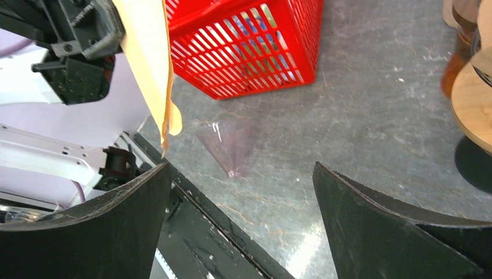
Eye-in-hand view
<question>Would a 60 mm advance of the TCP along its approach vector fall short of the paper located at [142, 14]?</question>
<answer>no</answer>
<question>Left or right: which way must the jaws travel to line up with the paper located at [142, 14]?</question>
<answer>left</answer>
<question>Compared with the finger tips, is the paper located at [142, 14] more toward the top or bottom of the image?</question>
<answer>top</answer>
